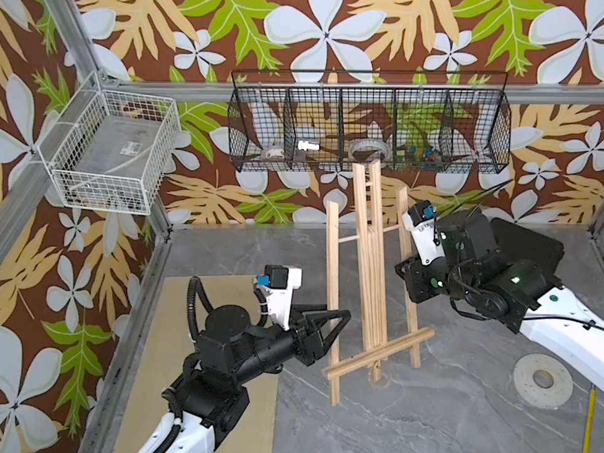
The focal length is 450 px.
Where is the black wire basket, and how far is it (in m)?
(289, 120), 0.983 m
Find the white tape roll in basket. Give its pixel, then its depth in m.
(369, 148), 1.000 m
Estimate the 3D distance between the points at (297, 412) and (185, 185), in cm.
64.5
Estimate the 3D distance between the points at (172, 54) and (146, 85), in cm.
9.9
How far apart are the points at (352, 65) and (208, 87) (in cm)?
30.5
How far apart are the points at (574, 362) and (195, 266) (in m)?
0.923
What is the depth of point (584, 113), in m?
1.010
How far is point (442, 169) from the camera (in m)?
0.980
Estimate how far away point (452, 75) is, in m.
0.937
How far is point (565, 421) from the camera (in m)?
0.901
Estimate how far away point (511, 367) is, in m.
0.966
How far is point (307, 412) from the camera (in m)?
0.910
